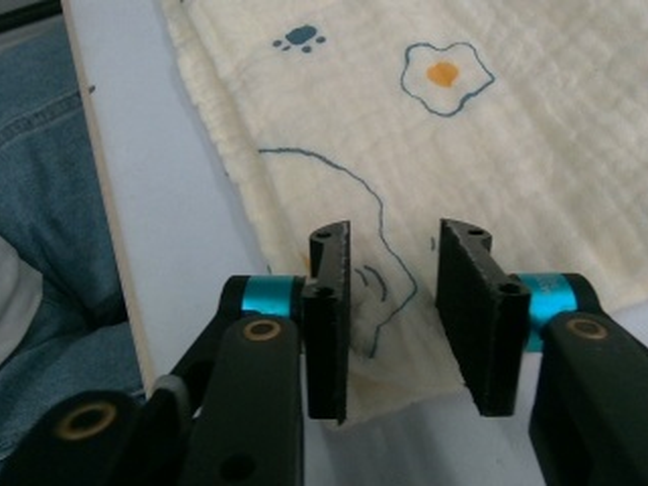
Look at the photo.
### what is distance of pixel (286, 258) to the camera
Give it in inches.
around 4.7 in

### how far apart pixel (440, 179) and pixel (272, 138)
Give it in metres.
around 0.053 m

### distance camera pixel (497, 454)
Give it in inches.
around 3.5 in

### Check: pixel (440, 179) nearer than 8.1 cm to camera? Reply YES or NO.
NO

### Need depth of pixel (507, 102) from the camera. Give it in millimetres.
around 127 mm

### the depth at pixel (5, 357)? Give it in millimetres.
around 235 mm

